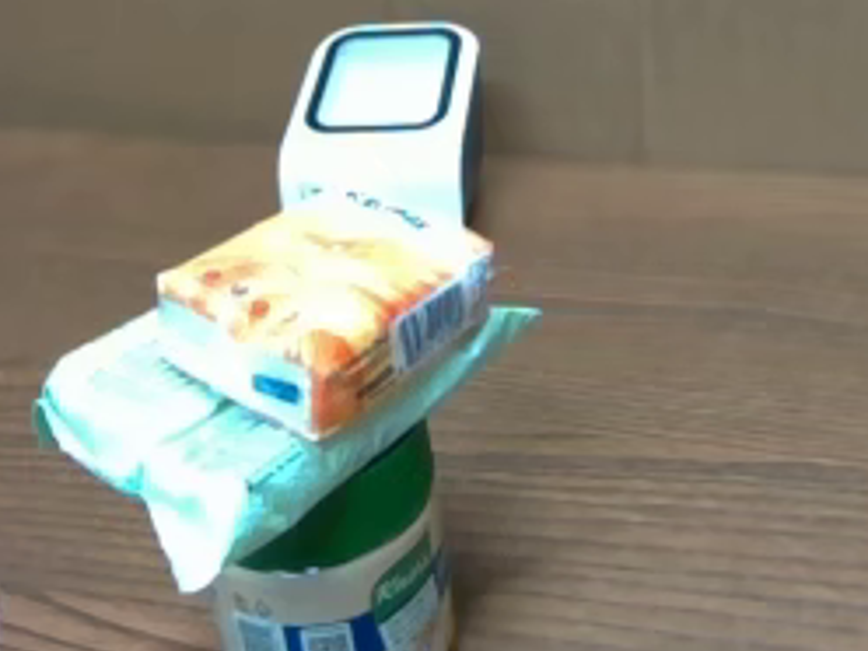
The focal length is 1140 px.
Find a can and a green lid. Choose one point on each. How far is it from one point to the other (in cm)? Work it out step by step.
Can: pixel (337, 621), depth ≈ 29.3 cm
Green lid: pixel (376, 502), depth ≈ 28.9 cm
Difference in the image plane ≈ 3.4 cm
Depth difference = 29.3 − 28.9 = 0.4 cm
Straight-line distance = √(difference in the image plane² + depth difference²) = √(3.4² + 0.4²) = 3.4 cm
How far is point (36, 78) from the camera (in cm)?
79.0
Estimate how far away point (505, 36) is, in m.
0.654
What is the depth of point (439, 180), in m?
0.536
